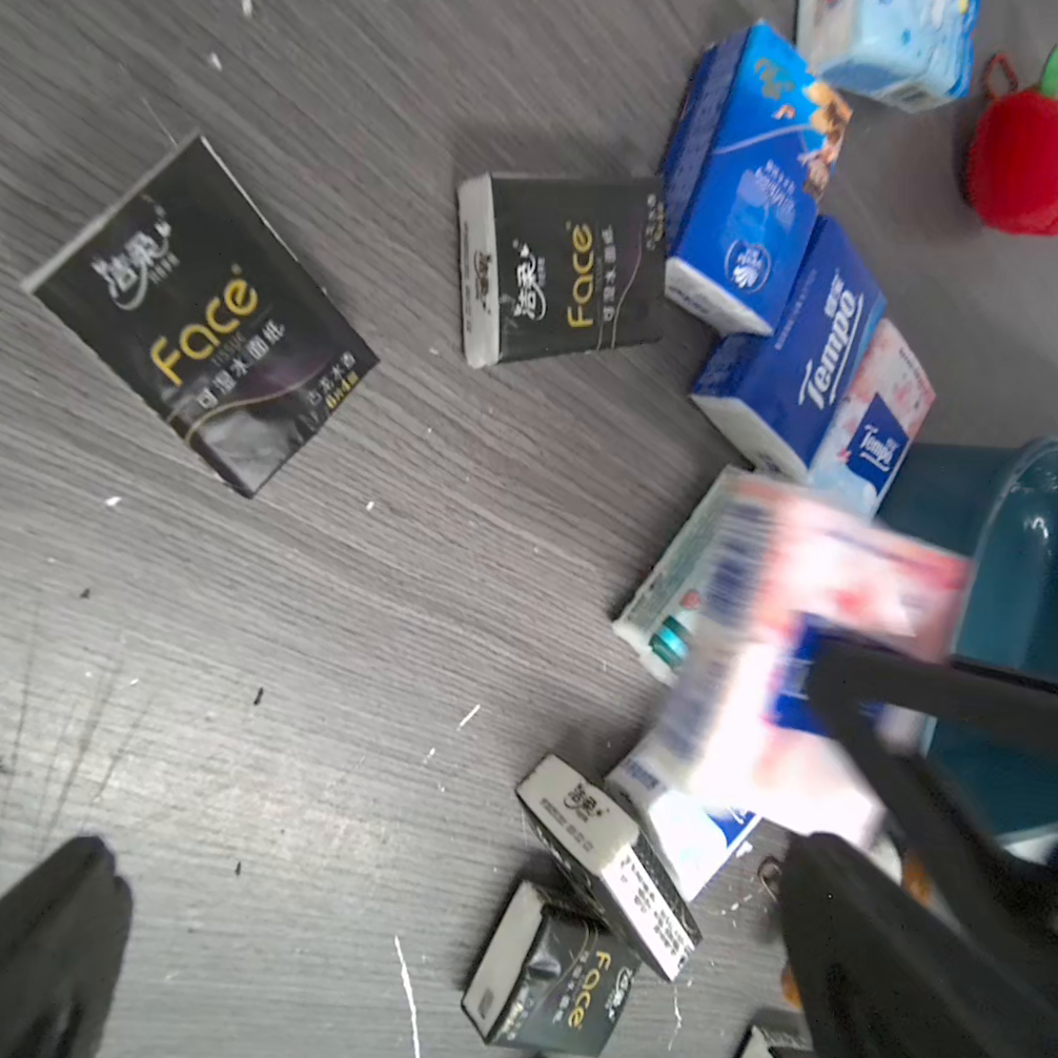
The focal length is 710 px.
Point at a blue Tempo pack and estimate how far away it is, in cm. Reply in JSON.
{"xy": [794, 353], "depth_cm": 24.2}
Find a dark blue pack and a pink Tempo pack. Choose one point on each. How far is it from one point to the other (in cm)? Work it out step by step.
Dark blue pack: pixel (749, 180), depth ≈ 21.6 cm
Pink Tempo pack: pixel (881, 424), depth ≈ 27.3 cm
Difference across the image ≈ 10.1 cm
Depth difference = 27.3 - 21.6 = 5.7 cm
Straight-line distance = √(difference across the image² + depth difference²) = √(10.1² + 5.7²) = 11.6 cm
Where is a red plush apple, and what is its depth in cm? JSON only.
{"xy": [1038, 150], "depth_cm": 29.7}
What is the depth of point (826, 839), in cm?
9.2
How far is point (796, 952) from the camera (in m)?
0.10
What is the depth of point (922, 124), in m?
0.30
